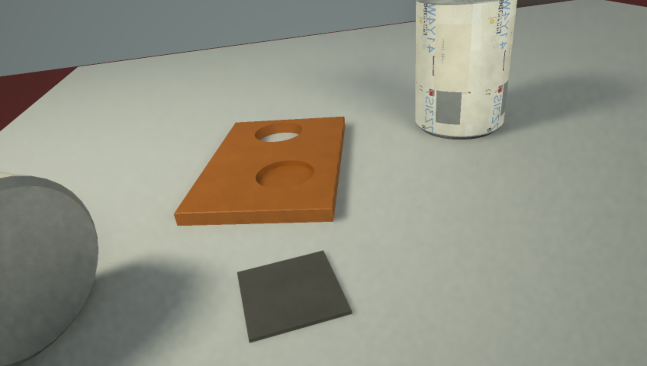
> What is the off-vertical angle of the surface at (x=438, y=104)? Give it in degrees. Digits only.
0
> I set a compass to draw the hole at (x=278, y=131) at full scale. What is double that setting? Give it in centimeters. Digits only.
4.2
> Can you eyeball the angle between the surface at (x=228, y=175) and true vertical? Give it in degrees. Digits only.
90
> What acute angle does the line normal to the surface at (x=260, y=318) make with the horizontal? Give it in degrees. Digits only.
90
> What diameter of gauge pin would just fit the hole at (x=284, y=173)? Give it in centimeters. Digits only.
4.2
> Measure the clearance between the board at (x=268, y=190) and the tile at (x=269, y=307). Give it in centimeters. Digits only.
3.1
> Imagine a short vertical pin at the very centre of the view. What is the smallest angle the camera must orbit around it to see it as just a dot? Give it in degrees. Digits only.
61
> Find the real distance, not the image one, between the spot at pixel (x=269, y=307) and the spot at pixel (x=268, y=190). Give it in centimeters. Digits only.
10.3
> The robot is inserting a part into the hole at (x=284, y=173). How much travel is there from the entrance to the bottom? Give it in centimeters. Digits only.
0.4
